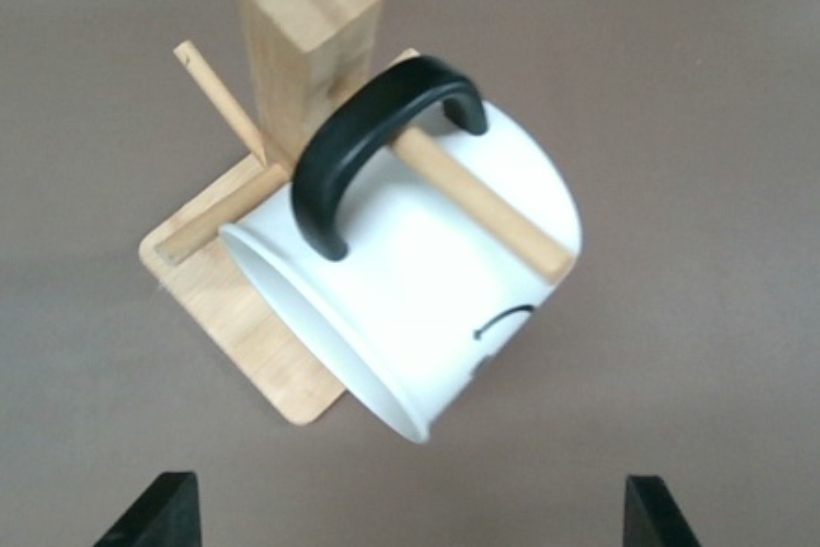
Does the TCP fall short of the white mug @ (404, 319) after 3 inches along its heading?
No.
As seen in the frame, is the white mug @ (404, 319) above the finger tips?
Yes.
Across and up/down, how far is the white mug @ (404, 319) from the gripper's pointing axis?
Left: 0.2 inches, up: 1.5 inches.
